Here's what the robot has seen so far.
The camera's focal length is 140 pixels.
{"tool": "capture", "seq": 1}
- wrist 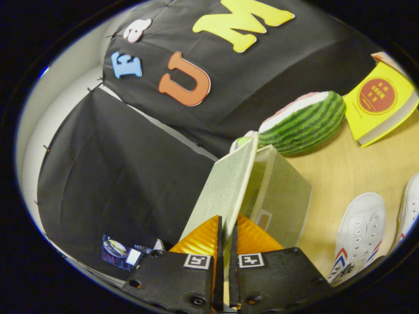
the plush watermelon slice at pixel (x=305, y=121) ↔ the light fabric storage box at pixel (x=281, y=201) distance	0.222 meters
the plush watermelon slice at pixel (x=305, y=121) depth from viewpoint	0.264 meters
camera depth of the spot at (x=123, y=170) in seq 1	0.810 meters
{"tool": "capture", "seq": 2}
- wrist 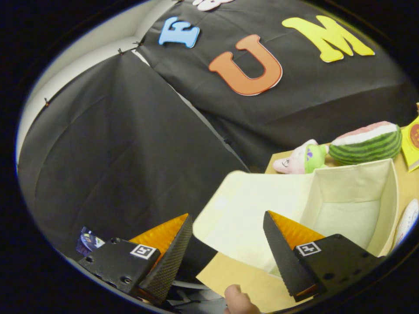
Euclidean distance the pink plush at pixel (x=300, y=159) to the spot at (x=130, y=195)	0.764 meters
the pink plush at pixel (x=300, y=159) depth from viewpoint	0.411 meters
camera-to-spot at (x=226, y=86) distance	0.643 meters
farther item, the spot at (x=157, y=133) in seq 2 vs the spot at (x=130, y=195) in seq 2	the spot at (x=157, y=133) in seq 2
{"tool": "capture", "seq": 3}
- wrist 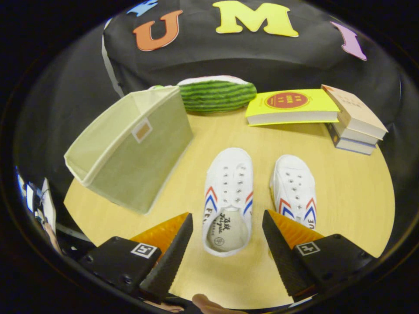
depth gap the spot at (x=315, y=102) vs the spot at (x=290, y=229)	0.193 meters
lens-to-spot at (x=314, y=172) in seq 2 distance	0.248 meters
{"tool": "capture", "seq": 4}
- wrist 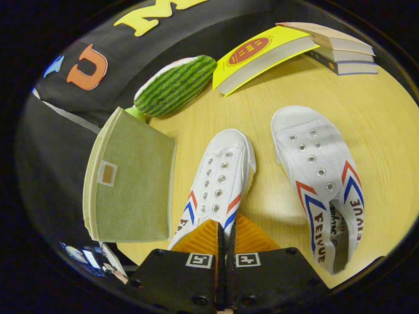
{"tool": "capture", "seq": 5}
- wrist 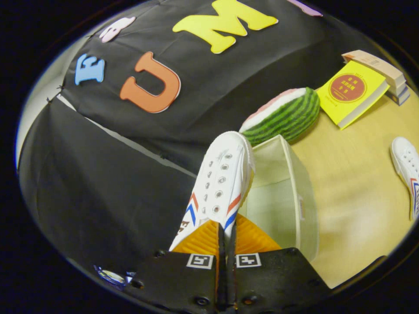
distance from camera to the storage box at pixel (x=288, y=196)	0.297 meters
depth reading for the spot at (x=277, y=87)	0.486 meters
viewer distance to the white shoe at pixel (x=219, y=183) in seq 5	0.147 meters
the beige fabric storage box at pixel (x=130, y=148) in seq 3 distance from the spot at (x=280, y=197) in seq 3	0.271 meters
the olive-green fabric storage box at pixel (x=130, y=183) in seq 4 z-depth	0.221 meters
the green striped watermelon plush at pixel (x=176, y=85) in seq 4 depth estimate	0.314 meters
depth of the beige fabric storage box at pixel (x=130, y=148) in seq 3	0.216 meters
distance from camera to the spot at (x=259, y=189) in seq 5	0.378 meters
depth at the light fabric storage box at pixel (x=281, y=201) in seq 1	0.193 meters
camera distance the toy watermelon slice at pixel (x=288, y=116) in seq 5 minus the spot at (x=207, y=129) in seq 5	-0.427 meters
